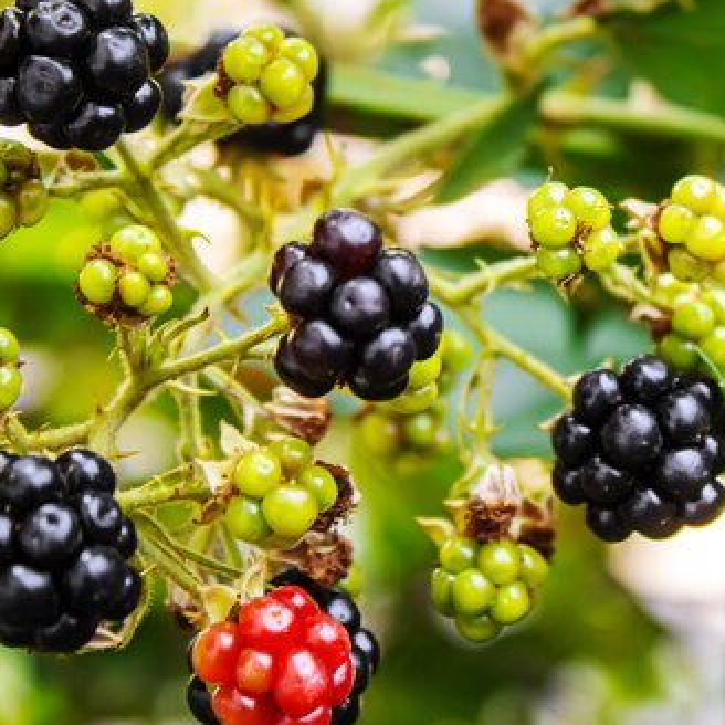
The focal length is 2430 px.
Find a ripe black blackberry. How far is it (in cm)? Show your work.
Location: (352, 310)
Endpoints: (326, 213), (376, 401)
Span in pixels = sqrt((376 - 326)^2 + (401 - 213)^2) = 195 px
Physical span: about 2.0 cm
Distance = focal length * physical span / span in pixels = 2430 * 2.0 / 195 = 24.9 cm
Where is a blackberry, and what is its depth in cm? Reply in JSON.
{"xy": [74, 62], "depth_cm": 25.9}
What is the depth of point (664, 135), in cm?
37.5
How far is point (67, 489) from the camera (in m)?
0.25
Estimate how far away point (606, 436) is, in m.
0.28
